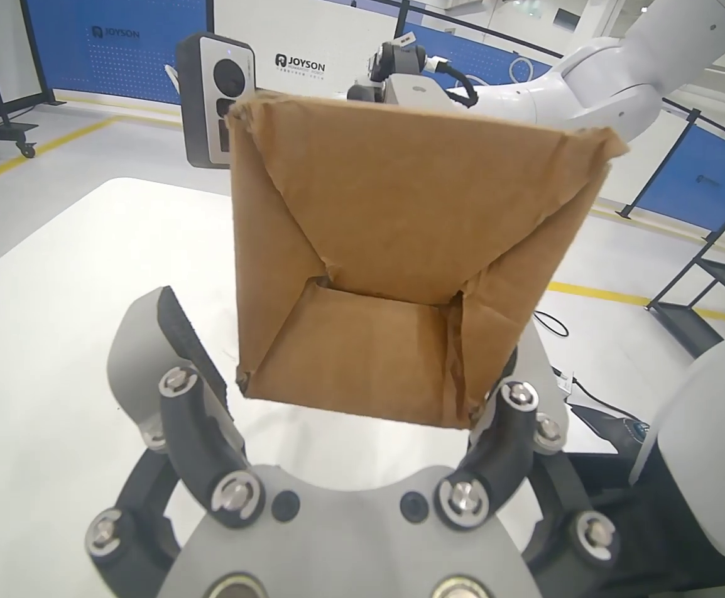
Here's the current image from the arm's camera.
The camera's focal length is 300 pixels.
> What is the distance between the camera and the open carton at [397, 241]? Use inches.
3.2 inches or so.
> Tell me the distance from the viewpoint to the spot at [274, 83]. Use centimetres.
The depth is 235.2 centimetres.
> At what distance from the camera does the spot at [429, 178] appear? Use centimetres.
That's 7.0 centimetres.
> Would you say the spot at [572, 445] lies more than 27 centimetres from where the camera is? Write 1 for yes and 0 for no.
1
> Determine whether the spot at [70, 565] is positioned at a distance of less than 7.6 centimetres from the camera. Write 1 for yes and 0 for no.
0
